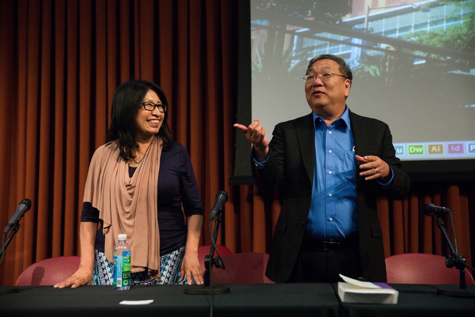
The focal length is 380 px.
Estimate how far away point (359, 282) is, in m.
1.200
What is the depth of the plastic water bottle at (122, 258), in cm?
145.3
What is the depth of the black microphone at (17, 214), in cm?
161.0
